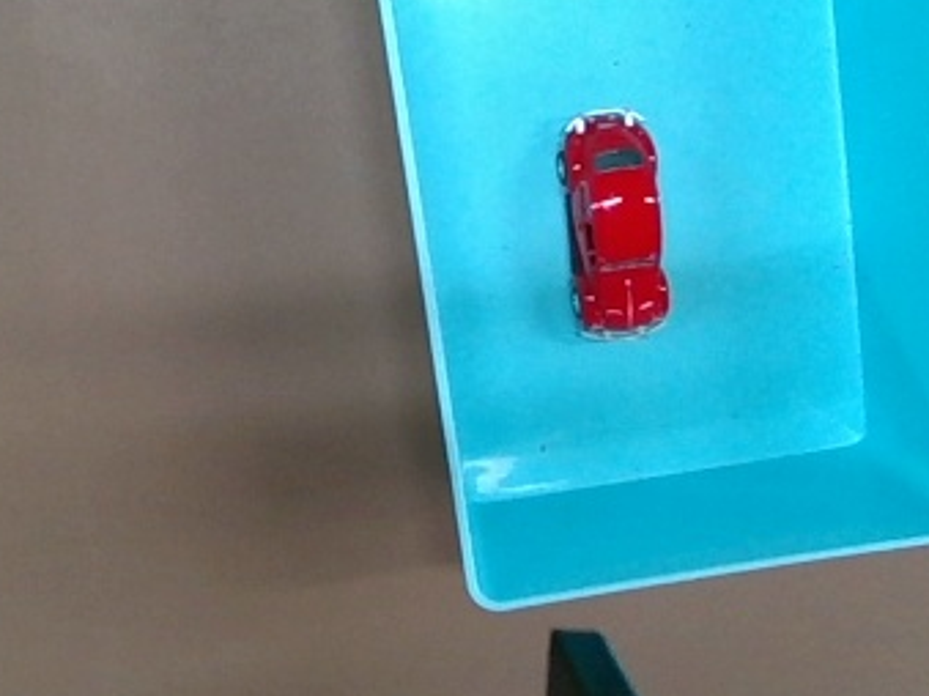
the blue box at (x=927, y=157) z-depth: 18.6 in.
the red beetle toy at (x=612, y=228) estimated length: 4.3 in.
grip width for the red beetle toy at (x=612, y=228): 1.7 in.
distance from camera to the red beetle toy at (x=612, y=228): 20.2 in.
